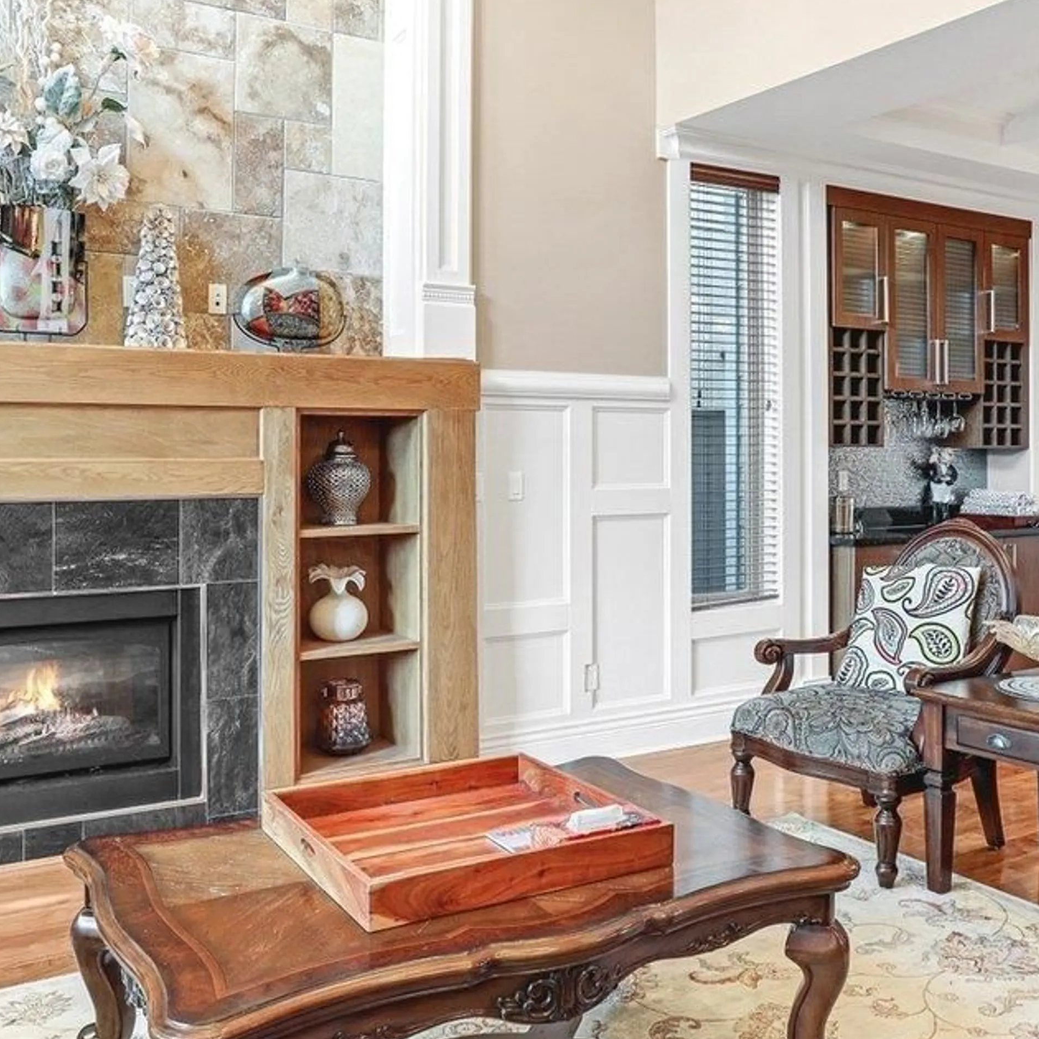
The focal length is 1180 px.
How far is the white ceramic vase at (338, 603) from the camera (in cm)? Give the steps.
Edges: (337, 566), (337, 643)
Physical size ≈ 27.2 cm
Size in the image = 643 - 566 = 77 px
Depth = focal length * physical size / size in the image = 1180 * 27.2 / 77 = 416.8 cm
